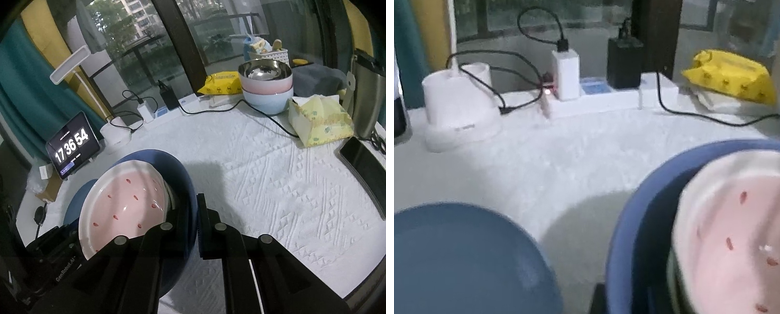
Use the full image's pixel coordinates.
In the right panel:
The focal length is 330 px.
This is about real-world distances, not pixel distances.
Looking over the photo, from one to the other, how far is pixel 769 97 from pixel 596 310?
1.465 feet

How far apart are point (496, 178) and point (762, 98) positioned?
14.90 inches

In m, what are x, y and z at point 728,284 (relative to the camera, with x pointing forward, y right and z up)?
(0.143, 0.071, -0.063)

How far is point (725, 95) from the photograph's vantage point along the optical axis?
1.473ft

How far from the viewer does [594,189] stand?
307 millimetres

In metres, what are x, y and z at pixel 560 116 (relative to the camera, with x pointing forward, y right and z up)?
(0.423, -0.035, 0.053)

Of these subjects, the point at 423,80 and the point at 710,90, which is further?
the point at 710,90

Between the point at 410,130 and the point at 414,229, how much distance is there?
22.6 centimetres

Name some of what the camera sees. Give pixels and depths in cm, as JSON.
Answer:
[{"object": "dark blue plate", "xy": [631, 241], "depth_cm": 11.7}]

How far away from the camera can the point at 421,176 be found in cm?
32.8

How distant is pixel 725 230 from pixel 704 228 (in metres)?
0.019

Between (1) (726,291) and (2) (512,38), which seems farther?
(2) (512,38)

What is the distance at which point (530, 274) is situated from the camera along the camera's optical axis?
0.636ft

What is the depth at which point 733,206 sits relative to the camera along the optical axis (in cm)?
14.7

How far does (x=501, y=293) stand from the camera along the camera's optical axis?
196 mm

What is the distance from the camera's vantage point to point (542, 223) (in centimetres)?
27.1

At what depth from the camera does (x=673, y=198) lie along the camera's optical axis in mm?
144

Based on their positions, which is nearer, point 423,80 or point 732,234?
point 732,234
